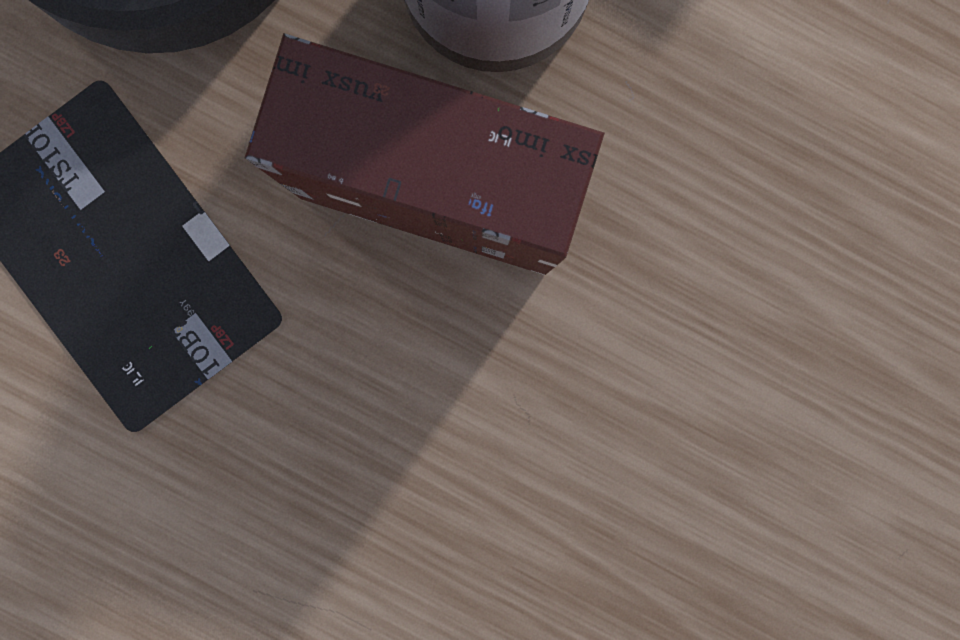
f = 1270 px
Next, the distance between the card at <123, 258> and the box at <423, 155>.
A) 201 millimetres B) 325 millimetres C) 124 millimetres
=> C)
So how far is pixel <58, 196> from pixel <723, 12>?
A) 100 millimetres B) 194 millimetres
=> B)
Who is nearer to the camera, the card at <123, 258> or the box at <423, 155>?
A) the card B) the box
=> B)
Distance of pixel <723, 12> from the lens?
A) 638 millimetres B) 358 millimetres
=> B)
